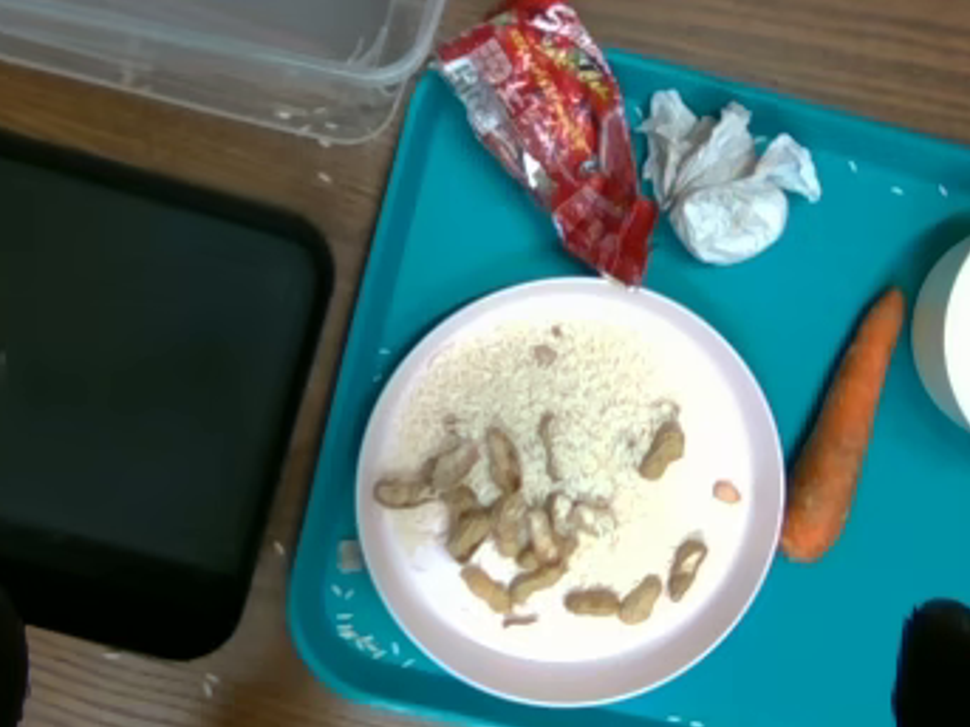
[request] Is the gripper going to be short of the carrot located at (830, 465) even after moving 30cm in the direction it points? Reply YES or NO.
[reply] NO
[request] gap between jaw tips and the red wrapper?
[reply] 32.1cm
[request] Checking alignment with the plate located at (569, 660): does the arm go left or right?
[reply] Right
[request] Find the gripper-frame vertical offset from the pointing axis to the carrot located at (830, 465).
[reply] 16.3cm down
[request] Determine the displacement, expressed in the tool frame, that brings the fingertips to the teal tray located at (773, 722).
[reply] 14.4cm right, 28.6cm down, 22.7cm forward
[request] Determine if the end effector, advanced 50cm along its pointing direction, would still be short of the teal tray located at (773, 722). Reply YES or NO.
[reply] NO
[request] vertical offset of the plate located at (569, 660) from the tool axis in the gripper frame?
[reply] 24.6cm down
